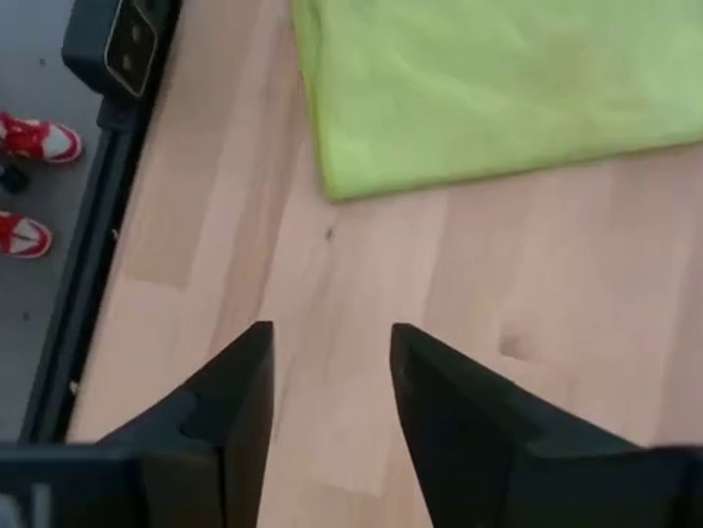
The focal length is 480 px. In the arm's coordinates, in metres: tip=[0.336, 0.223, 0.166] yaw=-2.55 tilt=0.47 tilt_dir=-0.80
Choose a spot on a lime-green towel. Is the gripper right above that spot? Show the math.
Lime-green towel: pixel (467, 88)
Spot straight below the gripper: (340, 327)
Gap right in the picture ≈ 0.077 m
Gap up in the picture ≈ 0.143 m
Picture right, in the arm's axes = (cos(yaw), sin(yaw)) = (cos(-2.55), sin(-2.55)) = (-0.830, -0.558)
Picture up, in the arm's axes = (-sin(yaw), cos(yaw)) = (0.558, -0.830)
Move = gap right * picture right + gap up * picture up = 0.077 * (-0.830, -0.558) + 0.143 * (0.558, -0.830) = (0.016, -0.162) m
Target = tip + move = (0.336, 0.223) + (0.016, -0.162) = (0.352, 0.061) m
Distance to move = sqrt(0.016^2 + (-0.162)^2) = 0.163 m
Lined up (within 0.02 m)? 0.163 >= 0.02, so no
